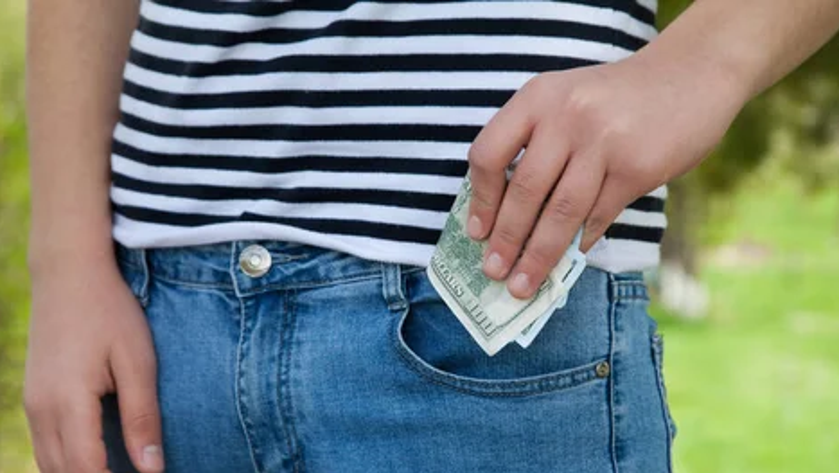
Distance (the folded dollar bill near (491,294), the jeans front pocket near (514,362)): 54 millimetres
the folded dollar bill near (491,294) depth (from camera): 1131 millimetres
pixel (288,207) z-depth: 1209 millimetres
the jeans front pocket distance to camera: 1163 millimetres
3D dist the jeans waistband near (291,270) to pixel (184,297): 97 millimetres
